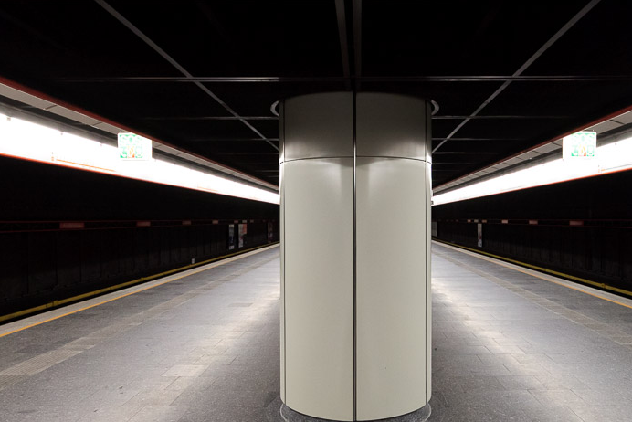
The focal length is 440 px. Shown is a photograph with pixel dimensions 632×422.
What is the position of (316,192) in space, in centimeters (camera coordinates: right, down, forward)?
(2, -17, 423)

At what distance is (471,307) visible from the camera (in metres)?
9.80

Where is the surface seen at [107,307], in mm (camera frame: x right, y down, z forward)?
(-4861, 2315, 10663)

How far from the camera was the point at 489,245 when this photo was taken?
25482 millimetres

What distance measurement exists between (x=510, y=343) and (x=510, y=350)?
0.38 meters

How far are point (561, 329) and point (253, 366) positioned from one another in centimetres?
567

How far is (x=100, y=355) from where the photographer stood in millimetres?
6664

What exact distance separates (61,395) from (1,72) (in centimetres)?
353

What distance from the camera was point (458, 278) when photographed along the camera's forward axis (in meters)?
15.1

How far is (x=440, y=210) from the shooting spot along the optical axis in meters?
28.7

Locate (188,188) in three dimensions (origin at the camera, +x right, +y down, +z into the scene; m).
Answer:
(-3.38, -0.56, 12.23)

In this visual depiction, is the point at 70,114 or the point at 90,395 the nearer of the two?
the point at 90,395

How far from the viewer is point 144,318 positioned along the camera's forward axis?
30.4ft

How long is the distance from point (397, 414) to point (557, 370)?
283 centimetres

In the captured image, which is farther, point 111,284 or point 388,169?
point 111,284

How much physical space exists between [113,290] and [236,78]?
11.6m

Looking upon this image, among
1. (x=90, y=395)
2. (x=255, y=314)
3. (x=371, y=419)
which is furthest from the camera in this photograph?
(x=255, y=314)

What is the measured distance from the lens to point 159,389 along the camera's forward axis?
524cm

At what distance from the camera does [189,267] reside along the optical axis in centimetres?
1942

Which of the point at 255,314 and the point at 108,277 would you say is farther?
the point at 108,277

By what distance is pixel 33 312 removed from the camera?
9.98 metres

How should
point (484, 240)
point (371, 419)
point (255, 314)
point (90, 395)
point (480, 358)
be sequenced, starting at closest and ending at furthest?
point (371, 419) → point (90, 395) → point (480, 358) → point (255, 314) → point (484, 240)

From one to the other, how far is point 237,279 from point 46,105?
29.8ft
